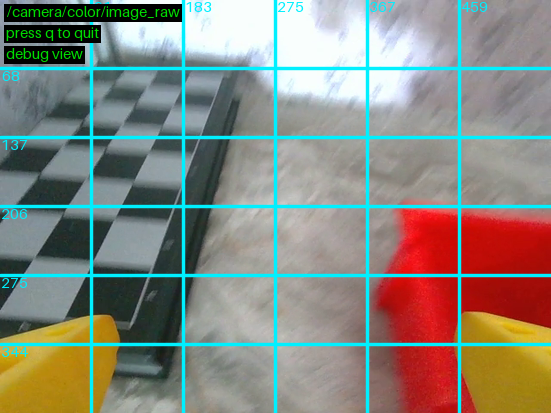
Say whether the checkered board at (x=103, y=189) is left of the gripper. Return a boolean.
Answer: True
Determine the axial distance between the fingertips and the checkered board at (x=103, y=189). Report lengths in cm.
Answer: 18.1 centimeters.
